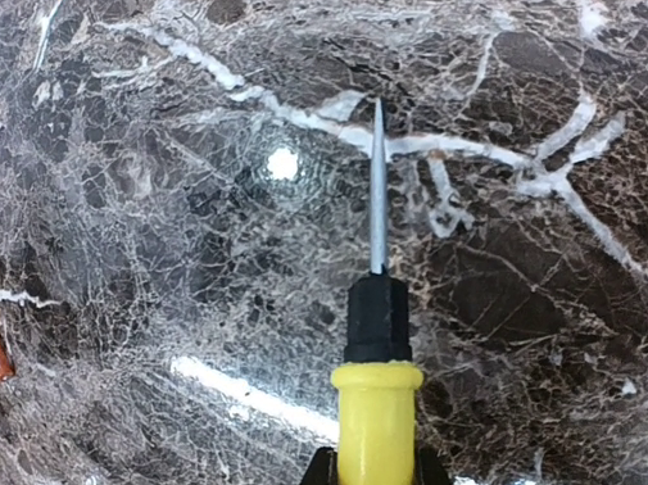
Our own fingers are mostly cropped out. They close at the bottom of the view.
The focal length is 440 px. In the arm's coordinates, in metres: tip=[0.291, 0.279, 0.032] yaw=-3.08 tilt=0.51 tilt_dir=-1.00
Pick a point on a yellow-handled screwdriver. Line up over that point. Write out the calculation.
Yellow-handled screwdriver: pixel (376, 403)
Spot straight below the gripper: (396, 429)
Gap right in the picture ≈ 0.004 m
Gap up in the picture ≈ 0.022 m
Picture right, in the arm's axes = (cos(yaw), sin(yaw)) = (cos(-3.08), sin(-3.08)) = (-0.998, -0.062)
Picture up, in the arm's axes = (-sin(yaw), cos(yaw)) = (0.062, -0.998)
Move = gap right × picture right + gap up × picture up = 0.004 × (-0.998, -0.062) + 0.022 × (0.062, -0.998) = (-0.003, -0.022) m
Goal = tip + move = (0.291, 0.279) + (-0.003, -0.022) = (0.288, 0.257) m
Length of the move = √((-0.003)² + (-0.022)²) = 0.022 m
Lined up to begin with (within 0.02 m)? 0.022 ≥ 0.02, so no
